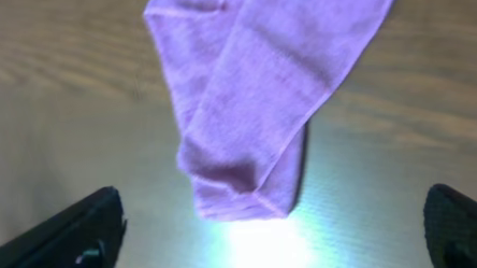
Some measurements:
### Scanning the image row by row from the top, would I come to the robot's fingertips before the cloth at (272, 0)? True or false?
false

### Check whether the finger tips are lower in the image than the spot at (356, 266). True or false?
false

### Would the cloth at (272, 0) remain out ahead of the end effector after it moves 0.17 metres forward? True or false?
true

